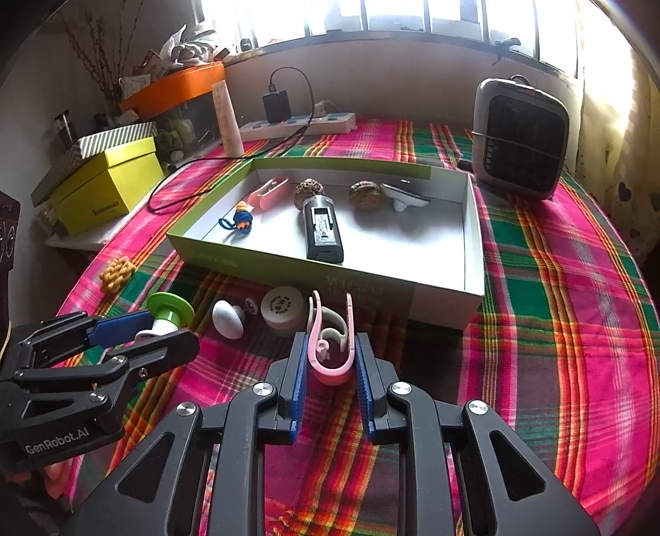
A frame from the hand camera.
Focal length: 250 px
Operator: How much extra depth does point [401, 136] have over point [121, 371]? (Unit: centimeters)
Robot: 30.3cm, approximately.
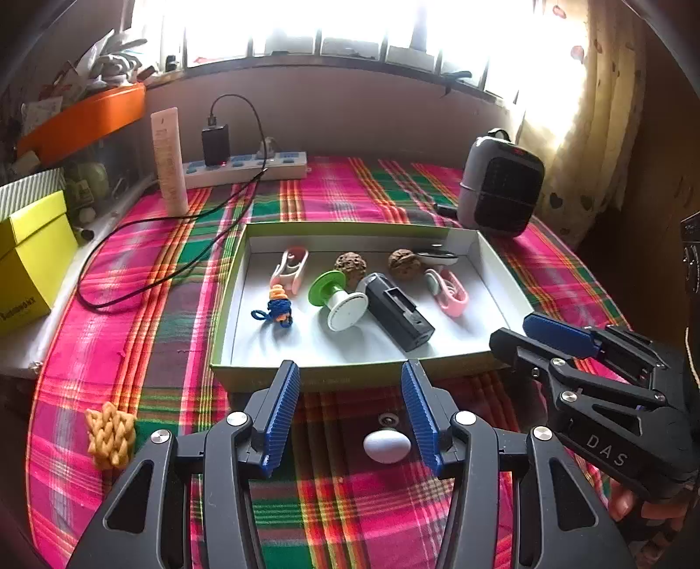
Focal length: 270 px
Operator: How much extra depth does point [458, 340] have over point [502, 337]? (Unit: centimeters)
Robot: 7.3cm, approximately.
